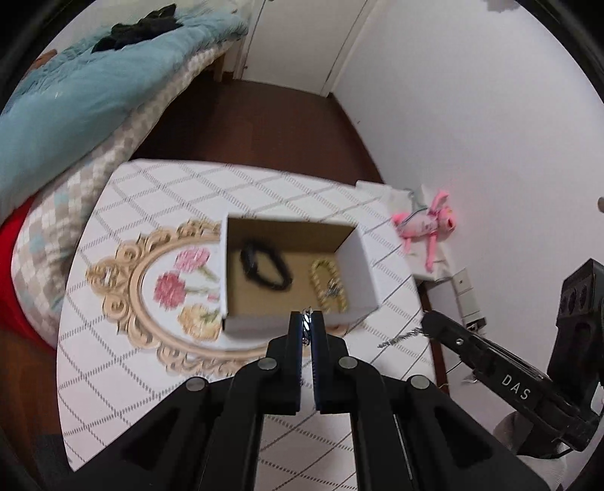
9 centimeters — is the surface at (424, 382) closer than that to the camera?
=> yes
Using depth, how far is the surface at (316, 244) from the surface at (276, 446)?
=> 27.4 centimeters
Find the distance between the surface at (424, 382) and the surface at (236, 86).
=> 212.4 centimeters
Could you estimate how far the surface at (139, 375) is from the camera?
=> 18.6 centimeters
Distance between the surface at (139, 375) and the surface at (216, 81) please
=> 215.9 centimeters
nearer the camera? the surface at (236, 86) or the surface at (401, 397)
=> the surface at (401, 397)
Which lies at the greater depth: the surface at (316, 244) or the surface at (216, 81)?
=> the surface at (216, 81)
Depth of the surface at (276, 446) from the viewer?
=> 19.8 centimeters
